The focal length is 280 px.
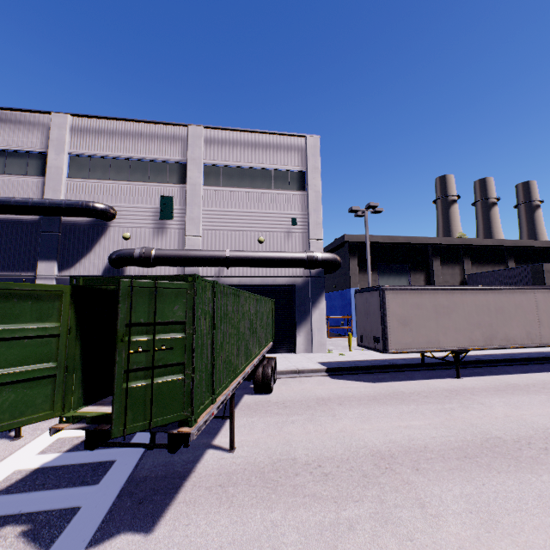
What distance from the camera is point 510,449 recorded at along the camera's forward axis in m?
6.00

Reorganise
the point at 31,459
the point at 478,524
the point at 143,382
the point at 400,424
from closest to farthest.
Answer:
the point at 143,382 < the point at 478,524 < the point at 31,459 < the point at 400,424

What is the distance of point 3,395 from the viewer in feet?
11.7

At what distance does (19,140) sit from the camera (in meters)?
16.5

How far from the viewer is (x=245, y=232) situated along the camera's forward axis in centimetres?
1800

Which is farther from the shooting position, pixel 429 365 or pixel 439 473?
pixel 429 365

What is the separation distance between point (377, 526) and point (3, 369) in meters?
5.56

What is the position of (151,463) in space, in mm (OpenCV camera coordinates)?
(-2538, 3883, 5660)

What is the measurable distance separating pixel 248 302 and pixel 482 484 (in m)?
6.35

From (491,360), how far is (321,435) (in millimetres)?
13059

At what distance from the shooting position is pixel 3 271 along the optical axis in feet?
50.8

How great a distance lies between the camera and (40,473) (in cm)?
535

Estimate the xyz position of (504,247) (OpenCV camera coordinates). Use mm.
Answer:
(27664, -3361, 33094)

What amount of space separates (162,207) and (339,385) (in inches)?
560

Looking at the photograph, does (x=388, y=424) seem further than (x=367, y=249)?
No

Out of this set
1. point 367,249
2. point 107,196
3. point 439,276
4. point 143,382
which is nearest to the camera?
point 143,382

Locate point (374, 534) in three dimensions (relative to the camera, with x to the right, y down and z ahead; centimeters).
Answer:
(137, 360, 381)

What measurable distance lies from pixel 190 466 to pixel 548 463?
715 cm

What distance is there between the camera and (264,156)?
18859mm

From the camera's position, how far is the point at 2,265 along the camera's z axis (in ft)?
50.8

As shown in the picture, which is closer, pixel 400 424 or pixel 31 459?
pixel 31 459

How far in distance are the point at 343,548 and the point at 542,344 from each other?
47.5ft

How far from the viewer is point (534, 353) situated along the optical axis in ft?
53.8
